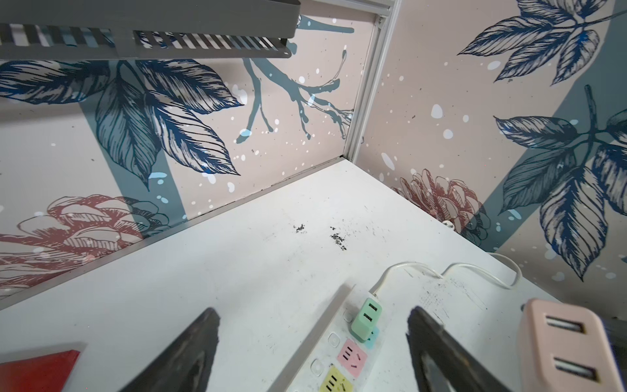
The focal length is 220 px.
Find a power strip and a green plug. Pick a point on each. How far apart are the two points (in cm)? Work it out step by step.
Power strip: pixel (336, 368), depth ≈ 30.1 cm
Green plug: pixel (366, 319), depth ≈ 31.0 cm
Offset in the image plane ≈ 7.3 cm
Depth offset = 31.0 - 30.1 = 0.9 cm
Total distance = sqrt(offset in the image plane^2 + depth offset^2) = sqrt(7.3^2 + 0.9^2) = 7.4 cm
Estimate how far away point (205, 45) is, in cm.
24.5
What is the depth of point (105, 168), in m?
0.365
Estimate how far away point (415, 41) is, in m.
0.558
